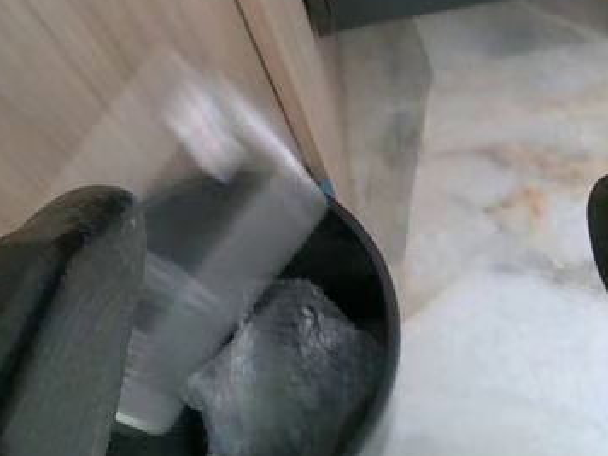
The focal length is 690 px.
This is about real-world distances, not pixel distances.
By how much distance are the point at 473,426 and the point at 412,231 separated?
0.241 meters

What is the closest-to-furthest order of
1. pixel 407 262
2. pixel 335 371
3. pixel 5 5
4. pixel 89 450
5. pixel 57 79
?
pixel 89 450 → pixel 5 5 → pixel 57 79 → pixel 335 371 → pixel 407 262

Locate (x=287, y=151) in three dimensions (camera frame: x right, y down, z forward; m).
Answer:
(-0.015, -0.070, 0.625)

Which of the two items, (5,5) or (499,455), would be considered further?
(499,455)

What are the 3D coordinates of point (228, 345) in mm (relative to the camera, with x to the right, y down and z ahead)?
(-82, 126, 752)

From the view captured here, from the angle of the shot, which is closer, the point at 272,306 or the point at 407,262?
the point at 272,306

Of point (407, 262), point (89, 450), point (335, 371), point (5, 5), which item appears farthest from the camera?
point (407, 262)

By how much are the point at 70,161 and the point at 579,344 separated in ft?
1.862

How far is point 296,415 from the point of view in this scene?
707 millimetres

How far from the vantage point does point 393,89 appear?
0.952 meters

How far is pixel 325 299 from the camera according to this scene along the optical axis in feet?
2.304

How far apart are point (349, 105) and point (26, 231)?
90.3cm

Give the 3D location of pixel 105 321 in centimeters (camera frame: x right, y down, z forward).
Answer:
(-2.3, 1.1, 8.1)

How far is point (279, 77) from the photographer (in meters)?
0.540

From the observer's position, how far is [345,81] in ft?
3.211

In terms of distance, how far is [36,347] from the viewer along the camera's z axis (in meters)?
0.064

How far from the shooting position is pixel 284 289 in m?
0.714

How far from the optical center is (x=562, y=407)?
74.7cm

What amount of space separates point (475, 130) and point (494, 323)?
257mm

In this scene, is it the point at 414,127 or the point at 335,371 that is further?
the point at 414,127

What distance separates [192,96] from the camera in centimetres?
54.8

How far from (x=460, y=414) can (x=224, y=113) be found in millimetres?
431

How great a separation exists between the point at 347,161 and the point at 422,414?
325 millimetres
